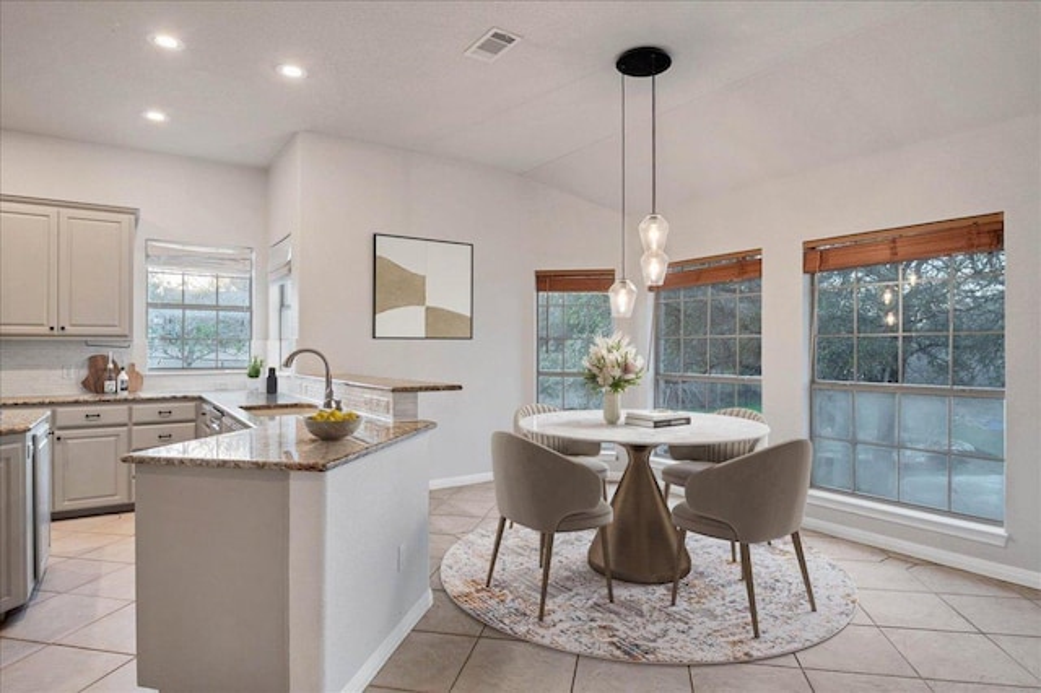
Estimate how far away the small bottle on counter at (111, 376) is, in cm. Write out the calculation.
Edge pixels: (111, 352), (110, 394)
True size ≈ 33.4 cm
Apparent size = √((111 − 110)² + (394 − 352)²) = 42 px
Focal length ≈ 600 px
Depth = focal length × true size ÷ apparent size = 600 × 33.4 ÷ 42 = 477.1 cm
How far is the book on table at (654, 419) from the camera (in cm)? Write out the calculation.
Edge pixels: (624, 419), (691, 419)
True size ≈ 36.8 cm
Apparent size = 691 − 624 = 67 px
Depth = focal length × true size ÷ apparent size = 600 × 36.8 ÷ 67 = 329.6 cm
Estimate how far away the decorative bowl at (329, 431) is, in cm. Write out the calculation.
Edge pixels: (305, 425), (359, 425)
True size ≈ 20.7 cm
Apparent size = 359 − 305 = 54 px
Depth = focal length × true size ÷ apparent size = 600 × 20.7 ÷ 54 = 230.0 cm
